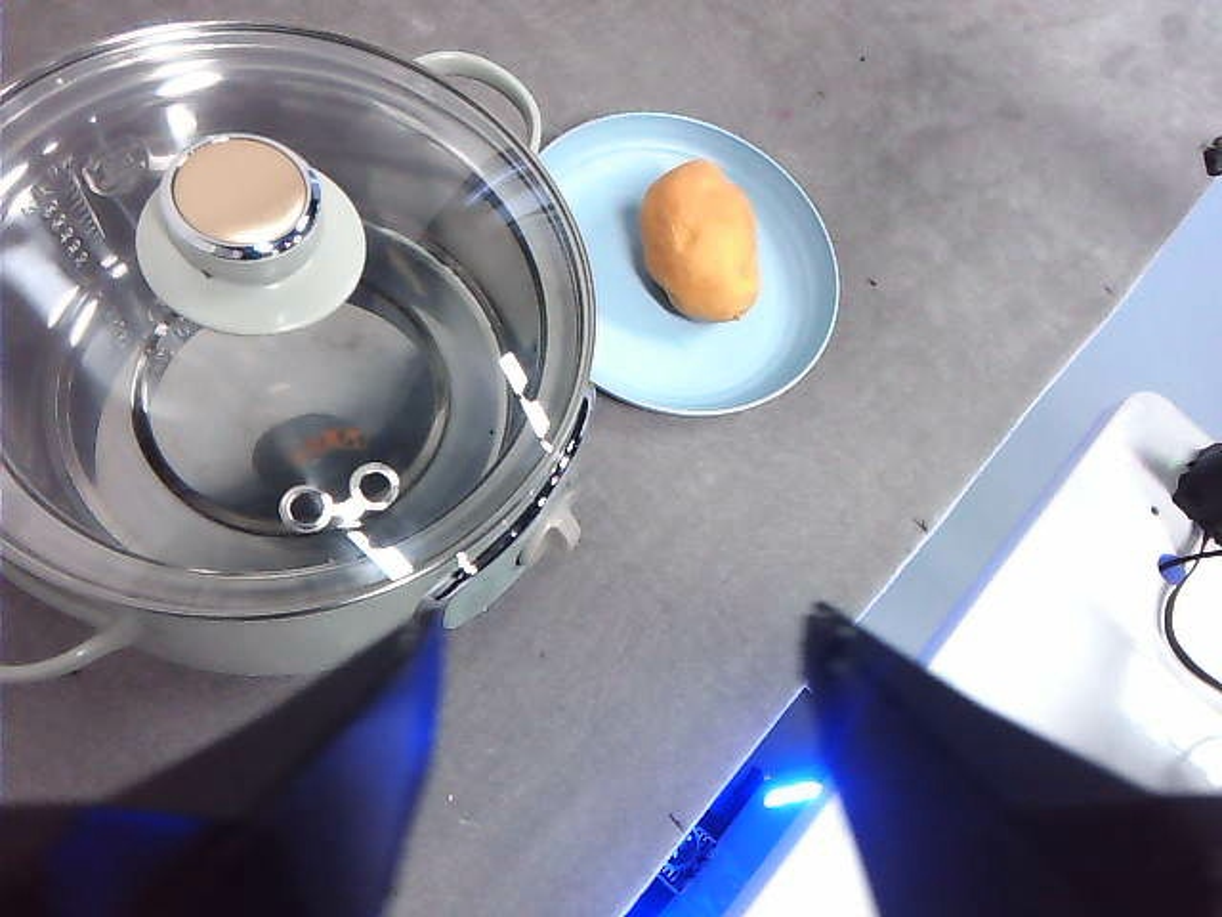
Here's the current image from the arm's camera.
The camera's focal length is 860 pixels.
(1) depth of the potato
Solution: 471 millimetres.
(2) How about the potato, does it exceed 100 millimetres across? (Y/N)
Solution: N.
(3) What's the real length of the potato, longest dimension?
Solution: 91 millimetres.
